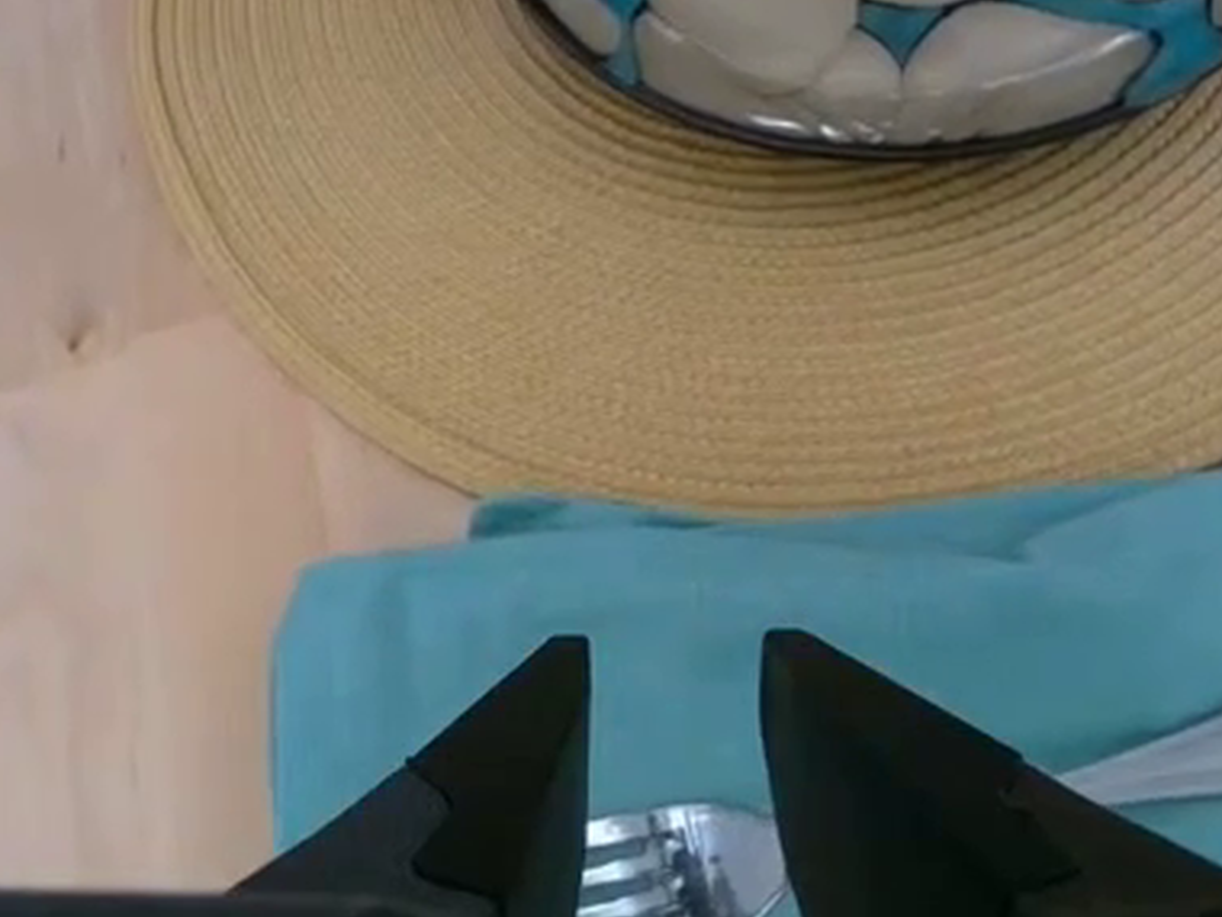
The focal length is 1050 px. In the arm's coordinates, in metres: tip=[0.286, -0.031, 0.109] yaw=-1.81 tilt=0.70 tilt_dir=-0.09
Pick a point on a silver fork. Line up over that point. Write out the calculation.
Silver fork: pixel (660, 876)
Spot straight below the gripper: (709, 774)
Gap right in the picture ≈ -0.010 m
Gap up in the picture ≈ -0.018 m
Picture right, in the arm's axes = (cos(yaw), sin(yaw)) = (cos(-1.81), sin(-1.81)) = (-0.237, -0.972)
Picture up, in the arm's axes = (-sin(yaw), cos(yaw)) = (0.972, -0.237)
Move = gap right × picture right + gap up × picture up = -0.010 × (-0.237, -0.972) + (-0.018) × (0.972, -0.237) = (-0.015, 0.014) m
Target = tip + move = (0.286, -0.031) + (-0.015, 0.014) = (0.271, -0.017) m
Length of the move = √((-0.015)² + 0.014²) = 0.021 m
Lined up before moving (within 0.02 m)? 0.021 ≥ 0.02, so no
